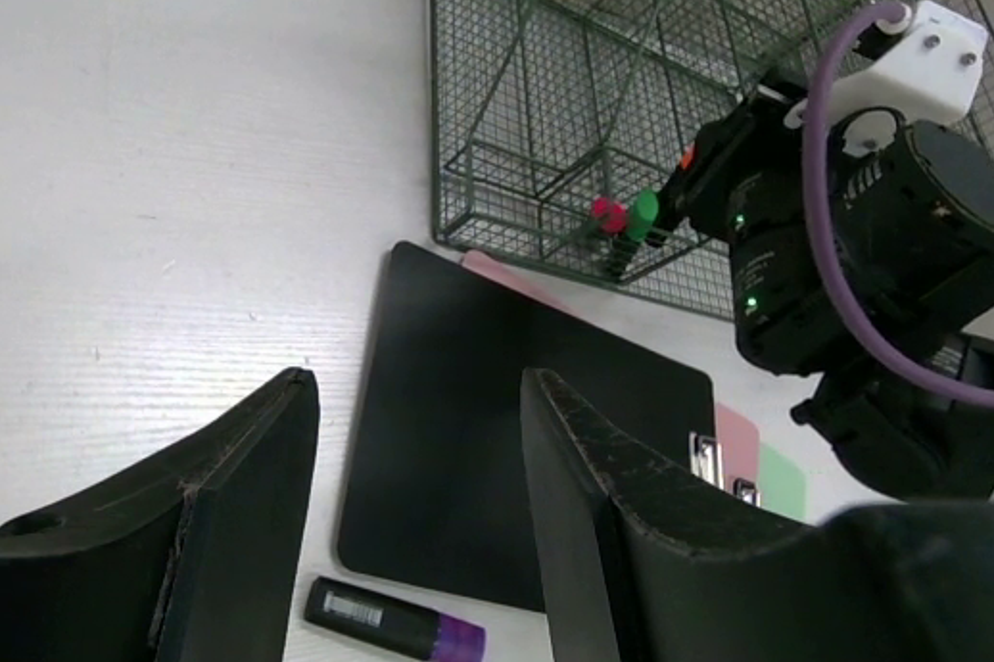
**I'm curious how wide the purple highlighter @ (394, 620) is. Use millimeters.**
25 millimeters or so.

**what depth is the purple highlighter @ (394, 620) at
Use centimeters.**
Looks like 39.7 centimeters.

